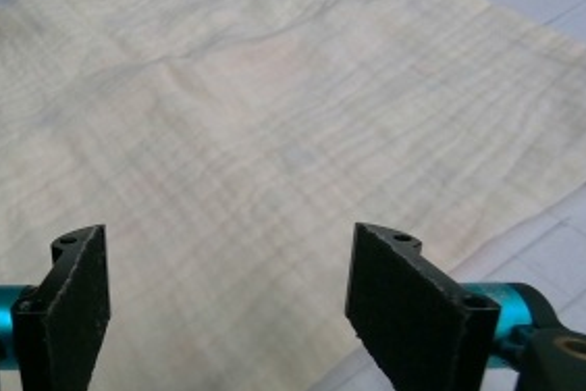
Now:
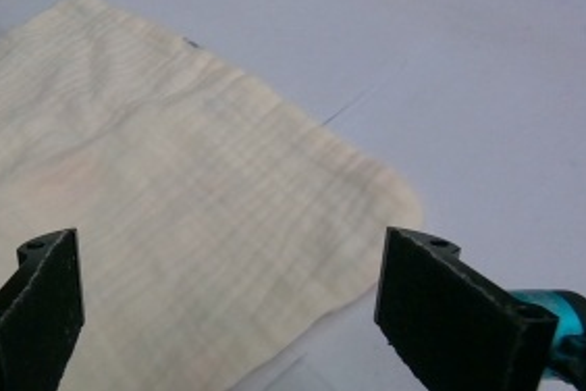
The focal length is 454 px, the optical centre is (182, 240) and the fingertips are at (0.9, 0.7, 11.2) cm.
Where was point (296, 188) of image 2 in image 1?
[525, 76]
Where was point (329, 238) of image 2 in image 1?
[579, 116]
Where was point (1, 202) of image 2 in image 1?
[208, 66]
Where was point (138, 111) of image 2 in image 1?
[337, 5]
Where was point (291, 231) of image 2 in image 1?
[531, 111]
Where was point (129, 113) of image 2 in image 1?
[327, 7]
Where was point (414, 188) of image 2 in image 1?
out of view
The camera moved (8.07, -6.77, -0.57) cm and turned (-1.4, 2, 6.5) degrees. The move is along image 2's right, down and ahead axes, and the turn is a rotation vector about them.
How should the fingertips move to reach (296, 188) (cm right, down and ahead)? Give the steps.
Match in image 1: (525, 76)
Lens distortion: small
Without the rotation = (525, 76) rotated by (1.4, -2, -6.5) degrees = (483, 31)
Shift in x = 483 - 296 = 187 px
Pixels from centre = 483 - 182 = 301 px
Depth = (focal length * move right - pixels from centre * move ahead) / shift = (454 * 8.07 - 301 * (-0.57)) / 187 = (3663.78 - (-171.57)) / 187 = 3835.35 / 187 = 20.5 cm
Right of the camera = (x - centre x) * depth / focal length = (296 - 182) * 20.5 / 454 = 5.1 cm
Down from the camera = (y - centre y) * depth / focal length = (188 - 240) * 20.5 / 454 = -2.3 cm
From the fingertips = (right, down, depth) - fingertips = (5.1, -2.3, 20.5) - (0.9, 0.7, 11.2) = (4.2, -3.0, 9.3) cm
Would the fingertips close on that exact spot? no
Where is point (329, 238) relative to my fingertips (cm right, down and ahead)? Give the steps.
Match in image 1: (579, 116)
Lens distortion: small
Without the rotation = (579, 116) rotated by (1.4, -2, -6.5) degrees = (538, 65)
Shift in x = 538 - 329 = 209 px
Pixels from centre = 538 - 182 = 356 px
Depth = (focal length * move right - pixels from centre * move ahead) / shift = (454 * 8.07 - 356 * (-0.57)) / 209 = (3663.78 - (-202.92)) / 209 = 3866.7 / 209 = 18.5 cm
Right of the camera = (x - centre x) * depth / focal length = (329 - 182) * 18.5 / 454 = 6.0 cm
Down from the camera = (y - centre y) * depth / focal length = (238 - 240) * 18.5 / 454 = -0.1 cm
From the fingertips = (right, down, depth) - fingertips = (6.0, -0.1, 18.5) - (0.9, 0.7, 11.2) = (5.1, -0.8, 7.3) cm
Would the fingertips close on that exact spot? no
